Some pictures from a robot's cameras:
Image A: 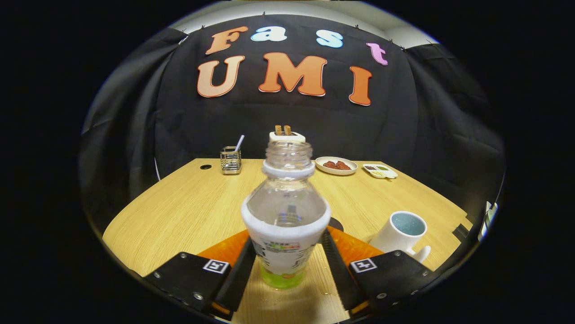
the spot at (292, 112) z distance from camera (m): 0.712
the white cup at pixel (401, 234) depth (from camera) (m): 0.153
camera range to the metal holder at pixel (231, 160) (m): 0.528
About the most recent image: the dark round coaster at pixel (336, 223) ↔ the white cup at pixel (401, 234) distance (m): 0.159
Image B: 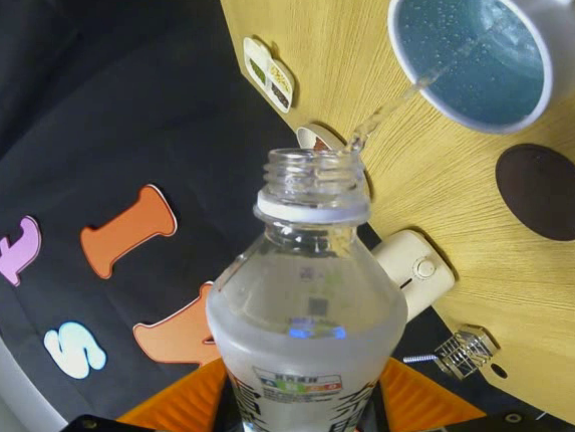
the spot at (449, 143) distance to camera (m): 0.318
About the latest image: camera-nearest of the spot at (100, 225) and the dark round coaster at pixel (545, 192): dark round coaster at pixel (545, 192)
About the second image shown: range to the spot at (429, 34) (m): 0.134
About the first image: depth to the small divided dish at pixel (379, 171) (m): 0.618
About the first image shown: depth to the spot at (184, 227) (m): 0.239
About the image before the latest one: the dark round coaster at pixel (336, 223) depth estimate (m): 0.294
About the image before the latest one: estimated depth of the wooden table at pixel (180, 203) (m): 0.321
